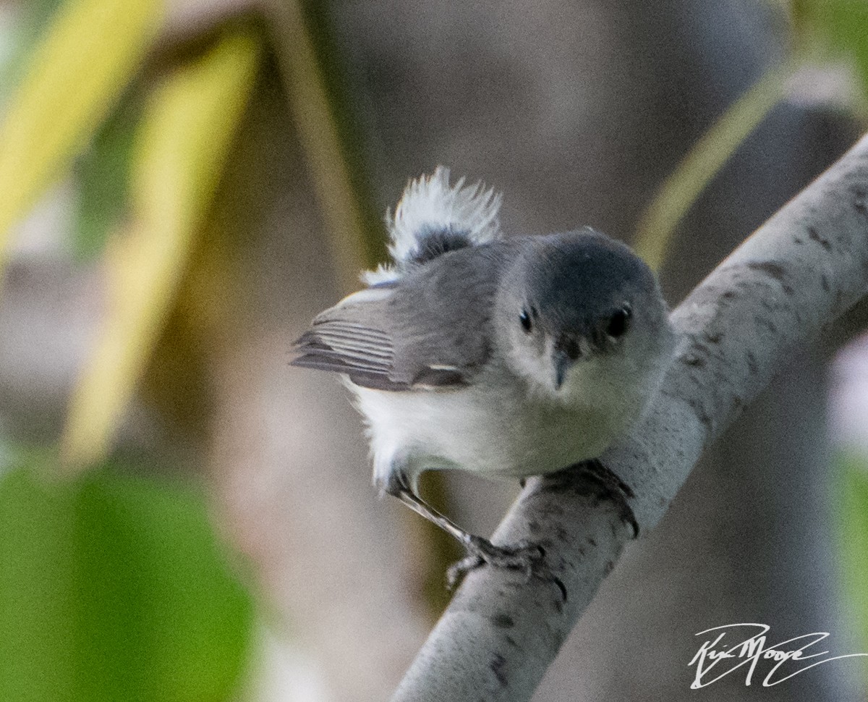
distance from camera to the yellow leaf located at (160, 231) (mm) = 258
